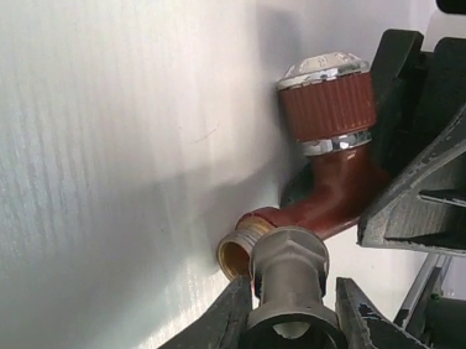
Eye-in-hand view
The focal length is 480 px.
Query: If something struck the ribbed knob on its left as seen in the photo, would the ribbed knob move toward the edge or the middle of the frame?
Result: The edge.
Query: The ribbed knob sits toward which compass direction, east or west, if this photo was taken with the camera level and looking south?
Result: West.
